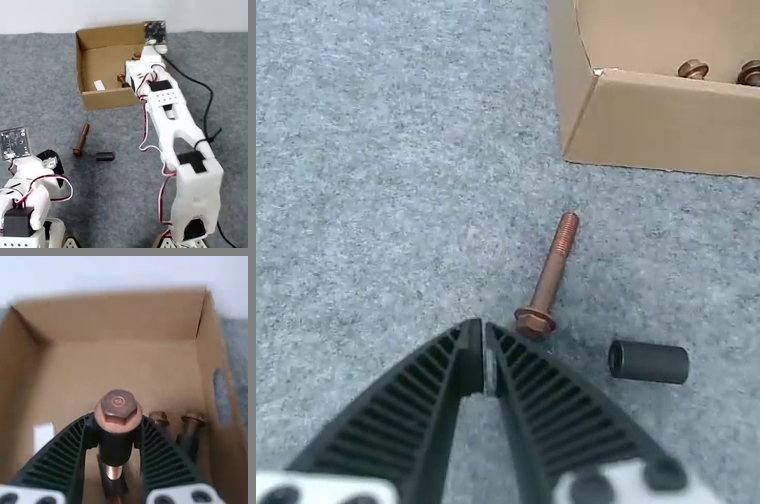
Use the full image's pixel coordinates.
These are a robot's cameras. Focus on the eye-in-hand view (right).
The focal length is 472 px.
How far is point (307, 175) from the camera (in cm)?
24.9
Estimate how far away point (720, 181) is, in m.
0.298
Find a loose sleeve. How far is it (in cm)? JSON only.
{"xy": [649, 362], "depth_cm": 22.2}
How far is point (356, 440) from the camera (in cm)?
8.7
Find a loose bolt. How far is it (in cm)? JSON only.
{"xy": [552, 275], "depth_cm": 23.9}
